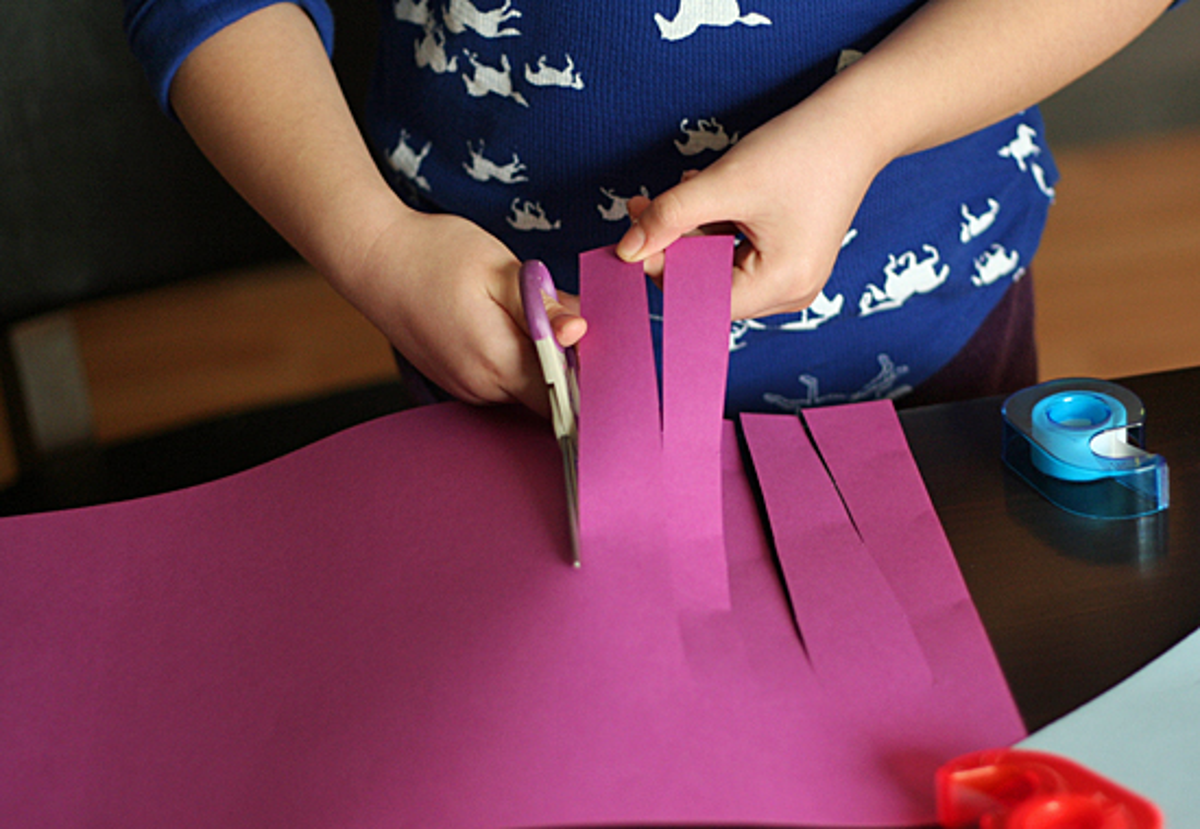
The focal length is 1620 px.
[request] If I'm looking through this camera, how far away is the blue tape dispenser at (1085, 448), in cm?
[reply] It's 60.9 centimetres away.
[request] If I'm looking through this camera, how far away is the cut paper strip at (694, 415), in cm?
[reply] It's 61.0 centimetres away.
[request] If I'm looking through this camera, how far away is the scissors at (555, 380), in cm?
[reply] It's 62.0 centimetres away.
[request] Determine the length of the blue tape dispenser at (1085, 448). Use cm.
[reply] It measures roughly 7.3 centimetres.
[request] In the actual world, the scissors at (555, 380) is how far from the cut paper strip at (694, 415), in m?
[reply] Close to 0.055 metres.
